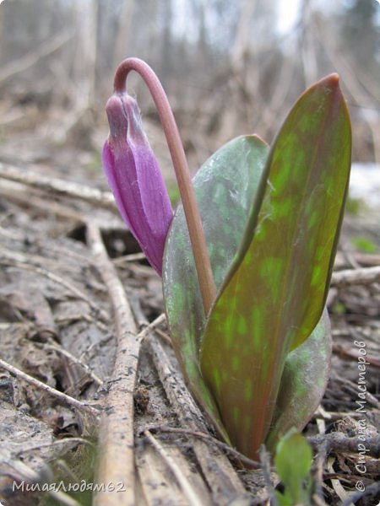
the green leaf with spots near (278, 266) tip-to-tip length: 96 mm
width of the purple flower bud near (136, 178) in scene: 14 mm
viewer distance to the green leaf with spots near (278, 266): 195 mm
